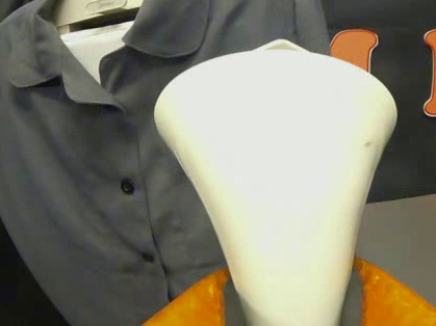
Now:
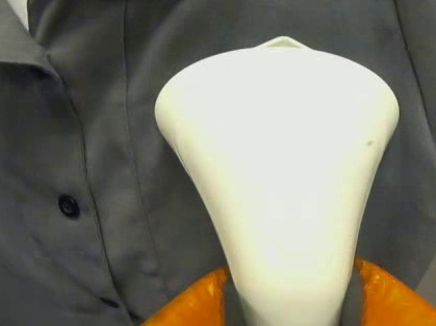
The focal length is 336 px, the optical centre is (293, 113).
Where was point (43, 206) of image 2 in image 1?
[108, 188]
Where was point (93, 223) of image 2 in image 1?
[141, 195]
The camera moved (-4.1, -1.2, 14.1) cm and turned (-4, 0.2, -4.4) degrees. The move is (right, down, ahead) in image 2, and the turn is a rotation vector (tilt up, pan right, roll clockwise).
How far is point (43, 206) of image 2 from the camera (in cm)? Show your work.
In image 1: (108, 188)
Lens distortion: too large to triangulate
Estimated depth ≈ 14.8 cm
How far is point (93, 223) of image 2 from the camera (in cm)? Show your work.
In image 1: (141, 195)
Lens distortion: too large to triangulate
Estimated depth ≈ 15.3 cm
